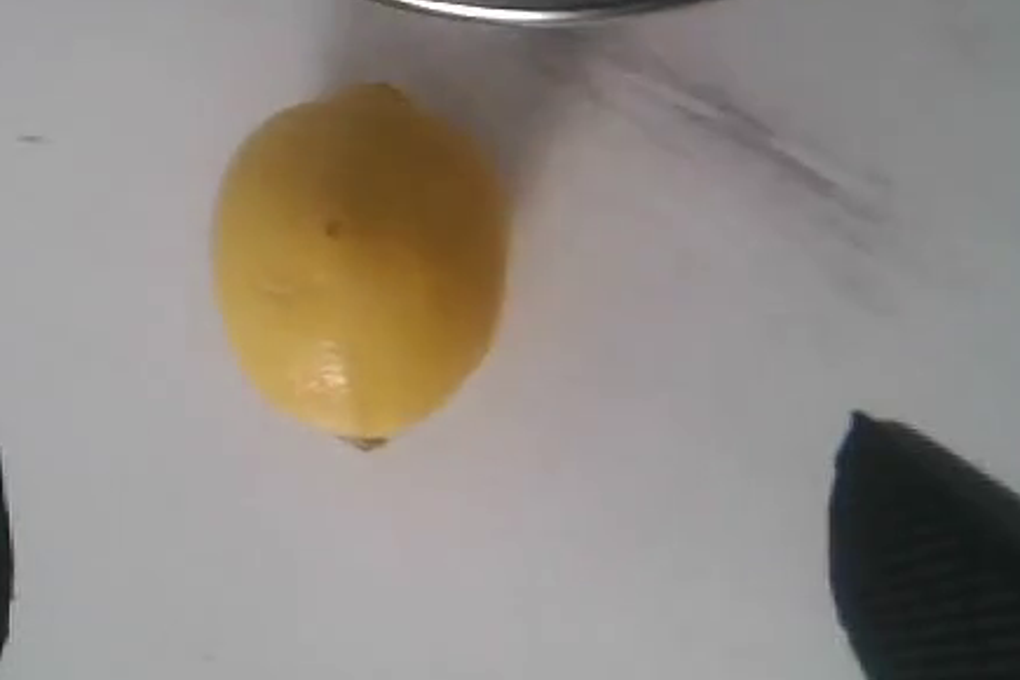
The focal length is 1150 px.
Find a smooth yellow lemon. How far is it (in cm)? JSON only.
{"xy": [359, 268], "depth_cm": 19.8}
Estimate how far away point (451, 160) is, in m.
0.210
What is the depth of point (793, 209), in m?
0.236
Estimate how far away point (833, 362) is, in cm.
23.5
